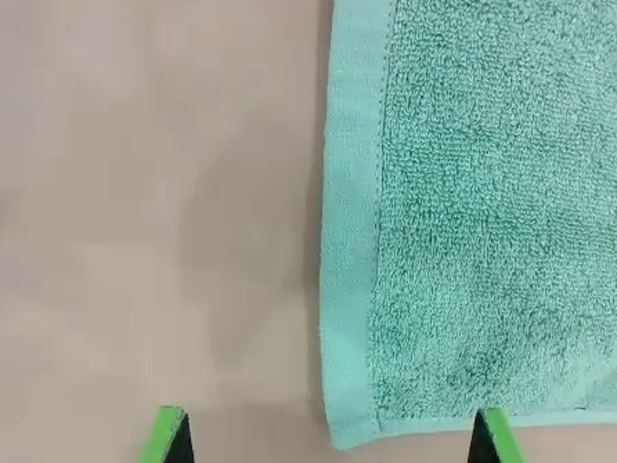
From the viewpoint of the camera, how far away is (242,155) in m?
0.151

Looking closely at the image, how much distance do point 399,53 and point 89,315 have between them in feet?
0.435

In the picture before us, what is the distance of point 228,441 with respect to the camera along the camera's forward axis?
16.8 cm

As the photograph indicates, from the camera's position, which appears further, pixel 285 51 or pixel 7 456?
pixel 7 456

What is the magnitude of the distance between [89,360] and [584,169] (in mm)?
185

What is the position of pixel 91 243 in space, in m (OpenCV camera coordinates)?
(-0.071, 0.003, 0.154)

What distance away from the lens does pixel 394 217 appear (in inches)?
6.05

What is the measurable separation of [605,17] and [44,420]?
255mm

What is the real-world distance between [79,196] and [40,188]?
0.050 feet

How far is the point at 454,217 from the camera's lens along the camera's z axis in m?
0.153

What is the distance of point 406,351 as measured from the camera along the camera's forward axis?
0.164 meters

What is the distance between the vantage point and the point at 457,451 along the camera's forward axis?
0.560ft

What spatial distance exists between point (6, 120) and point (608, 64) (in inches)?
8.13

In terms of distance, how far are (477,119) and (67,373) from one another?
0.546 feet

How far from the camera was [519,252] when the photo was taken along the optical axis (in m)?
0.156

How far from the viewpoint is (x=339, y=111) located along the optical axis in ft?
0.487

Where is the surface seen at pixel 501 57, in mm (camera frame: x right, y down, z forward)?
(60, -57, 145)

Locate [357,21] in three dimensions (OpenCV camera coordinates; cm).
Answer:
(1.4, -6.5, 14.3)

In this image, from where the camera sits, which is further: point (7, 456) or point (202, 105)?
point (7, 456)

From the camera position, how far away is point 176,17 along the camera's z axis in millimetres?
142
